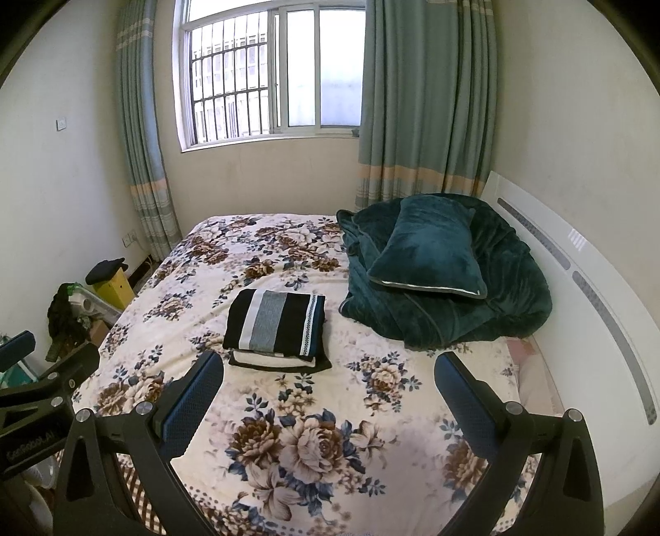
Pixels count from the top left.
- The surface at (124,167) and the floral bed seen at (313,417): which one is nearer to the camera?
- the floral bed seen at (313,417)
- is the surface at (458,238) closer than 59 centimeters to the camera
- no
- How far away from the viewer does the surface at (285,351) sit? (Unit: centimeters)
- 68 centimeters
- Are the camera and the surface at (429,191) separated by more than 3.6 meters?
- no
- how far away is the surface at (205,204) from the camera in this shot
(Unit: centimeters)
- 179 centimeters
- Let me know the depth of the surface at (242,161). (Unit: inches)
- 62 inches
